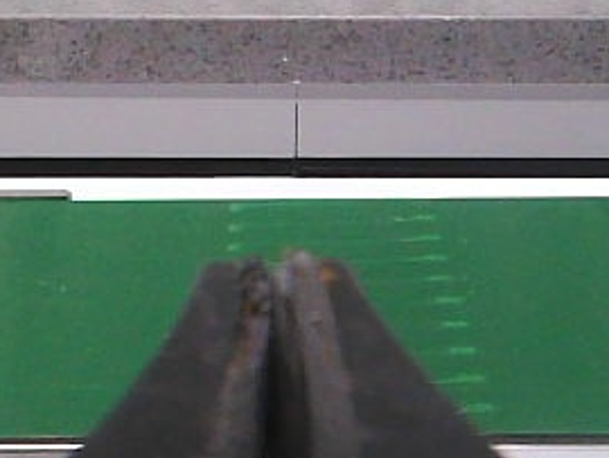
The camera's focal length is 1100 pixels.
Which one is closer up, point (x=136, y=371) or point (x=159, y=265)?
Point (x=136, y=371).
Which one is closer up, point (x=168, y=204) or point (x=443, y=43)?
Point (x=168, y=204).
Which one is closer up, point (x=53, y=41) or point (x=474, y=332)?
Point (x=474, y=332).
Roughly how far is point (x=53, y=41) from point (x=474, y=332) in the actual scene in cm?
32.0 cm.
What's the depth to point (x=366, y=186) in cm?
62.1 cm.
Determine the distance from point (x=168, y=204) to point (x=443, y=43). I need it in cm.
21.2 cm.
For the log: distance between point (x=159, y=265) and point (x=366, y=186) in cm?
23.6 cm.
